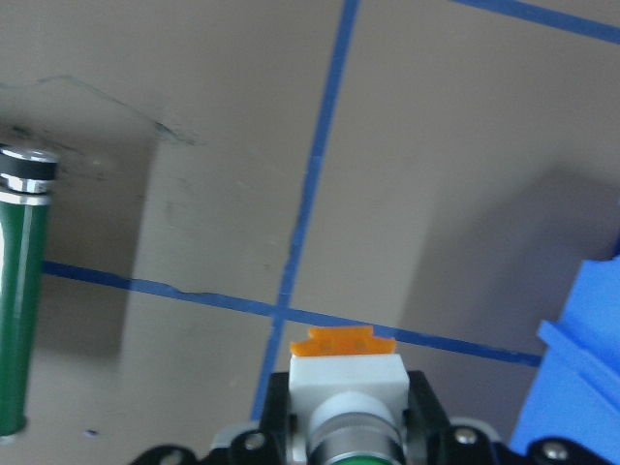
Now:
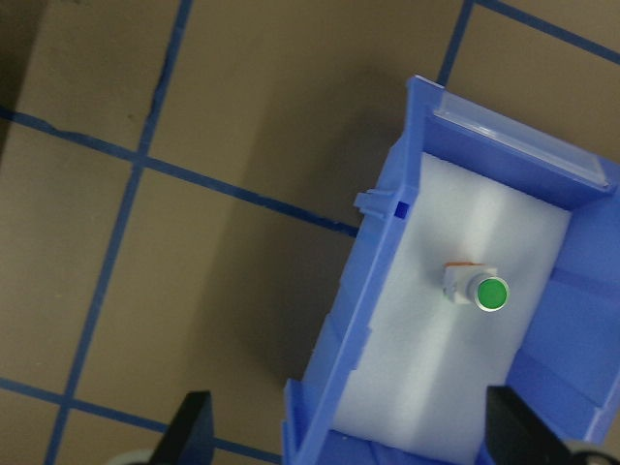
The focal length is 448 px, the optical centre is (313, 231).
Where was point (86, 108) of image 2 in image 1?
[214, 263]
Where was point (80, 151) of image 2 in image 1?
[213, 312]
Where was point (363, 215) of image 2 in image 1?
[547, 346]
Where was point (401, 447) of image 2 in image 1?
out of view
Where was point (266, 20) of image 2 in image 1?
[423, 131]
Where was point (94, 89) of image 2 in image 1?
[221, 242]
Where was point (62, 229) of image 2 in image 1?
[202, 396]
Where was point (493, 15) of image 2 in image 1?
out of view
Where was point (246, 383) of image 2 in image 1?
out of view
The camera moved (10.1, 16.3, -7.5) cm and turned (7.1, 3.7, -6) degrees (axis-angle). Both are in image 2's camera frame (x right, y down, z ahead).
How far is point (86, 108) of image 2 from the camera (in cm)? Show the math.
Match in image 1: (214, 263)
Lens distortion: small
Corrected for the turn = (214, 263) rotated by (-7.1, -3.7, 6) degrees = (176, 308)
Shift in y = 308 − 108 = 200 px
Pixels from centre = 308 − 231 = 77 px
Depth = (focal length × move down − pixels from centre × move ahead) ÷ shift = (448 × 16.3 − 77 × (-7.5)) ÷ 200 = (7302.4 − (-577.5)) ÷ 200 = 7879.9 ÷ 200 = 39.4 cm
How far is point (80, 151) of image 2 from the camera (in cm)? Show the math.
Match in image 1: (213, 312)
Lens distortion: small
Corrected for the turn = (213, 312) rotated by (-7.1, -3.7, 6) degrees = (167, 360)
Shift in y = 360 − 151 = 209 px
Pixels from centre = 360 − 231 = 129 px
Depth = (focal length × move down − pixels from centre × move ahead) ÷ shift = (448 × 16.3 − 129 × (-7.5)) ÷ 209 = (7302.4 − (-967.5)) ÷ 209 = 8269.9 ÷ 209 = 39.6 cm
